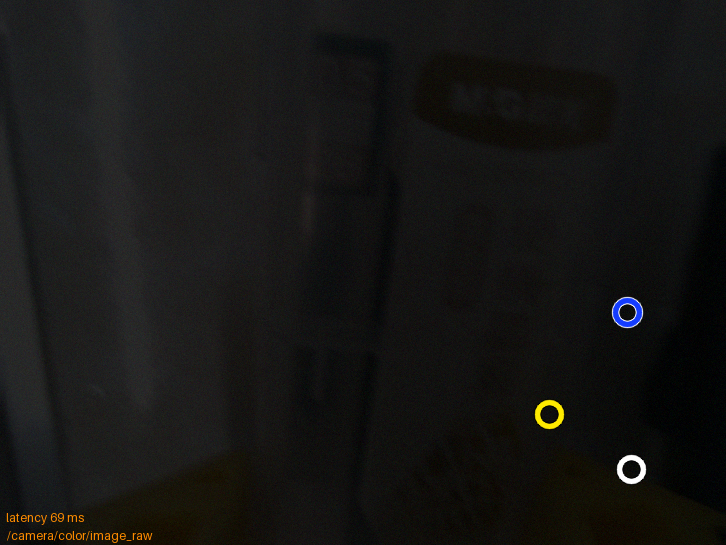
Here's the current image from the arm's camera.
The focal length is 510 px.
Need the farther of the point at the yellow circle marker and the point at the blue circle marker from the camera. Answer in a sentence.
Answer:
In terms of distance to the camera, between the point at the yellow circle marker and the point at the blue circle marker the larger belongs to the point at the blue circle marker.
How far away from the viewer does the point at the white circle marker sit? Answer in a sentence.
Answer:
The point at the white circle marker sits 13.4 centimetres from the camera.
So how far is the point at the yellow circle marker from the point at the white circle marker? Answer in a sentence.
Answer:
As the crow flies, the point at the yellow circle marker to the point at the white circle marker is 9.0 centimetres.
